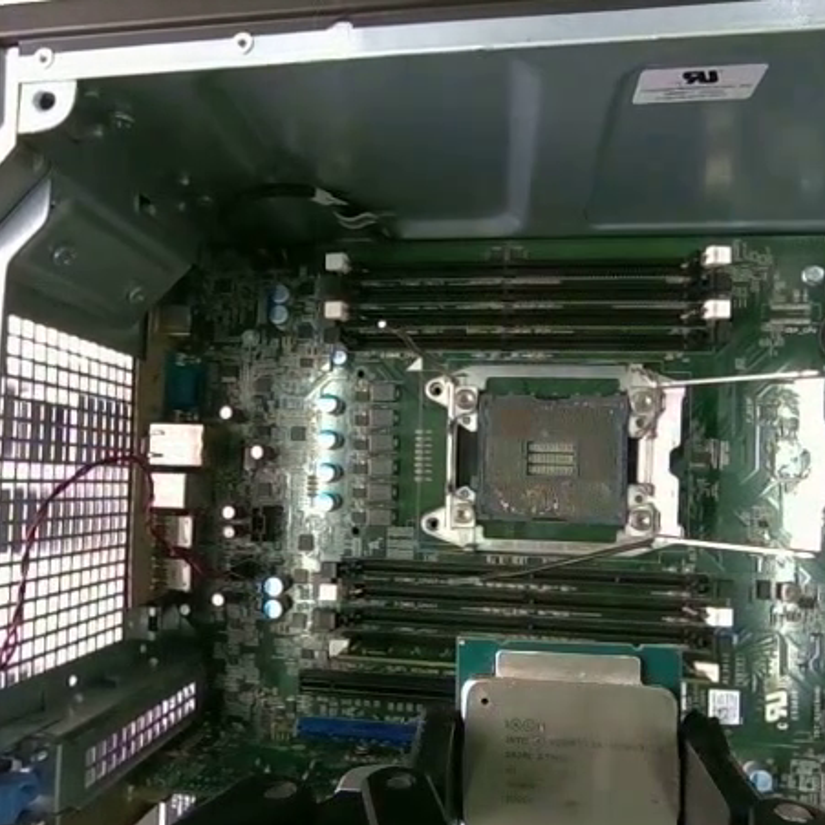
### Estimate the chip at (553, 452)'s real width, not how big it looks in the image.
0.047 m

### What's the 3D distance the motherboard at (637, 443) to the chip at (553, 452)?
0.027 m

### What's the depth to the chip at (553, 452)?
0.241 m

